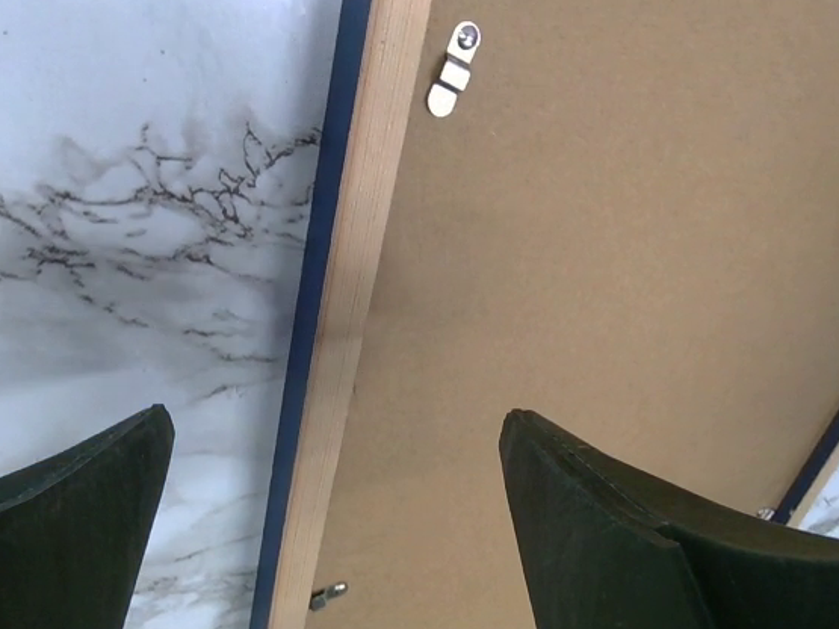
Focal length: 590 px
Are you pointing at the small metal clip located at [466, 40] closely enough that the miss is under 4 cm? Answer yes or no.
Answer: No.
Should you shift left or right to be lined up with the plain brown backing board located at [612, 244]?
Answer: For the plain brown backing board located at [612, 244], it's right.
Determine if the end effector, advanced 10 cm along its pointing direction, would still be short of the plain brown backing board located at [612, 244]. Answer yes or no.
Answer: No.
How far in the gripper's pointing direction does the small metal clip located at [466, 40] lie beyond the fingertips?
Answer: Close to 0.080 m.
